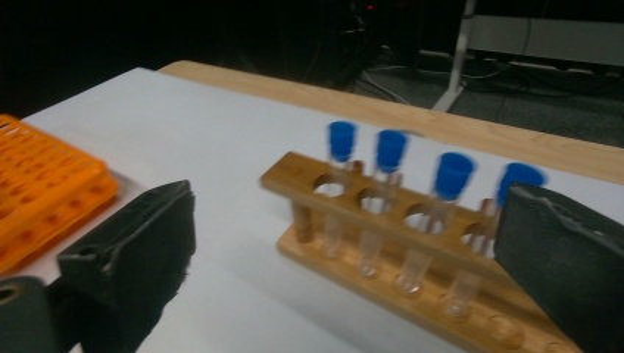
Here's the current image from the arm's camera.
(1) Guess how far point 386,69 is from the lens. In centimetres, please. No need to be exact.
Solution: Roughly 199 cm.
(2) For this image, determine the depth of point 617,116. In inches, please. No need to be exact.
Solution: About 55 in from the camera.
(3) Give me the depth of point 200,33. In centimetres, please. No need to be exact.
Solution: About 154 cm.
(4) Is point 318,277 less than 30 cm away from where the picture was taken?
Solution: Yes.
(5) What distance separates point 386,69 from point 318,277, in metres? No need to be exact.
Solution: Straight line: 1.95 m.
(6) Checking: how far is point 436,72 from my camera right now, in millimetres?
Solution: About 1888 mm.
